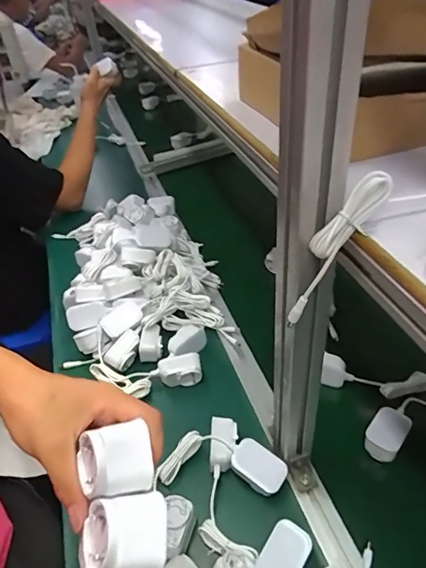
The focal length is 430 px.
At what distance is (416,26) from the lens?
1.214ft

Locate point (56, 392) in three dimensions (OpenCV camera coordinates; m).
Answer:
(-0.113, 0.078, 0.313)

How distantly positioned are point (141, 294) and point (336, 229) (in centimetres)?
55.5

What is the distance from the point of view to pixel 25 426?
11.59 inches

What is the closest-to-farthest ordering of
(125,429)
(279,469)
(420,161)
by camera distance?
(125,429) → (420,161) → (279,469)

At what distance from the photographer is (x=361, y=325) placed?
2.599 ft

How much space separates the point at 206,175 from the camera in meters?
1.458

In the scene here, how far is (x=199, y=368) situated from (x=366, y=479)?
0.961 feet

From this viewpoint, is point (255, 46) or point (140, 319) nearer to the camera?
point (255, 46)

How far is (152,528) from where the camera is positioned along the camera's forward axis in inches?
9.98

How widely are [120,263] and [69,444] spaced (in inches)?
23.49

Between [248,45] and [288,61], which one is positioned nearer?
[288,61]

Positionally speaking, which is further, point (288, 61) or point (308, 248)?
point (308, 248)

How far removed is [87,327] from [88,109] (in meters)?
0.707

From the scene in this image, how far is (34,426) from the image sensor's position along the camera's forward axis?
11.54 inches

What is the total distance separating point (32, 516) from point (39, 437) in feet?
0.724

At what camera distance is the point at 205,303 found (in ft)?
2.620

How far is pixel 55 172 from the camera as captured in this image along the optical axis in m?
1.123

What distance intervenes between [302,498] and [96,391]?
376 millimetres

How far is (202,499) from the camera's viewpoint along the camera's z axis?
0.569m

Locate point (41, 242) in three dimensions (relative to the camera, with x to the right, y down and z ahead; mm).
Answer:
(-499, -121, 1257)

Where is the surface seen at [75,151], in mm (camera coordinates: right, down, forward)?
(-394, -378, 1238)

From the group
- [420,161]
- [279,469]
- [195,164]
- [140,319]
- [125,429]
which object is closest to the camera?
[125,429]
